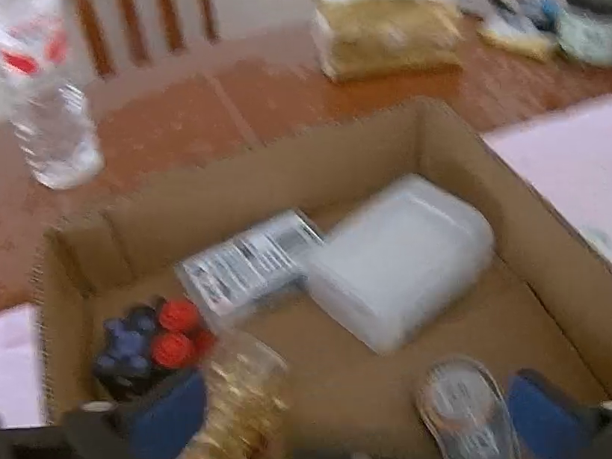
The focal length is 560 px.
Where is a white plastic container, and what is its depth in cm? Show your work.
Position in the image: (416, 246)
Edge pixels: (332, 317), (466, 203)
Apparent size = sqrt((466 - 332)^2 + (317 - 203)^2) = 176 px
True size ≈ 9.2 cm
Distance = focal length * true size / apparent size = 560 * 9.2 / 176 = 29.3 cm
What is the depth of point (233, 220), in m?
0.334
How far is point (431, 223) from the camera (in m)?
0.286
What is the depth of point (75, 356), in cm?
25.2
